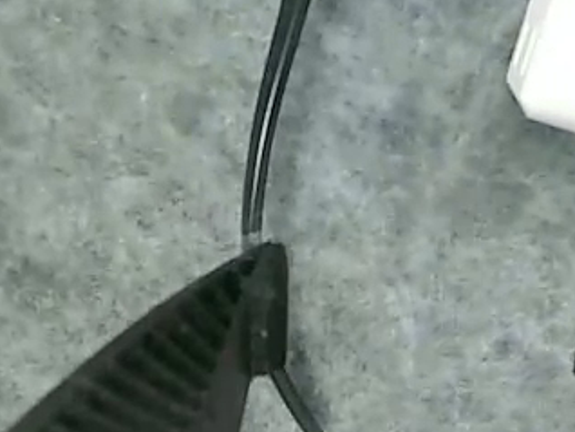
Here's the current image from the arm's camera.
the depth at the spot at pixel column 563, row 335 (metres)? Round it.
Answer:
0.16 metres.
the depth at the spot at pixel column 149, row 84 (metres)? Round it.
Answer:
0.15 metres.
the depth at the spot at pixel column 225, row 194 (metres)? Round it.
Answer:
0.16 metres.
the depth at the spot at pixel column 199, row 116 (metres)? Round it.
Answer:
0.15 metres.
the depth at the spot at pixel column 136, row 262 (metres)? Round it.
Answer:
0.16 metres.
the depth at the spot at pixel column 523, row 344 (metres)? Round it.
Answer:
0.16 metres.
